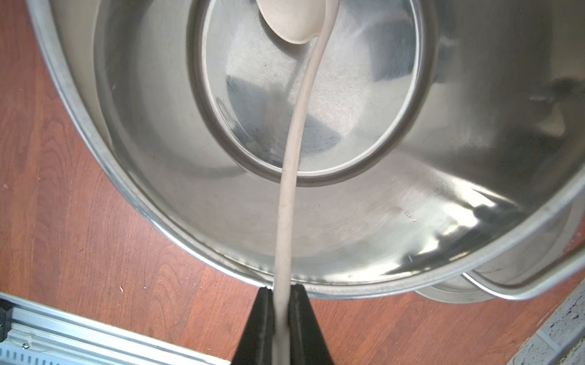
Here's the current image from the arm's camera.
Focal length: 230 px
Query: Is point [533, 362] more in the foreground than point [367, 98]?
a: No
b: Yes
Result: a
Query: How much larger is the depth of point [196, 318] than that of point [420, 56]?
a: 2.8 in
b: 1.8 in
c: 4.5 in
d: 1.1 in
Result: c
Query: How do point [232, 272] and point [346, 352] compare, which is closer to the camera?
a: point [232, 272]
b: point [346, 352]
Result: a
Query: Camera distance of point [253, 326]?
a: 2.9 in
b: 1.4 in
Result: a
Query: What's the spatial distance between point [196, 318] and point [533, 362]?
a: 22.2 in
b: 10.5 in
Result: a
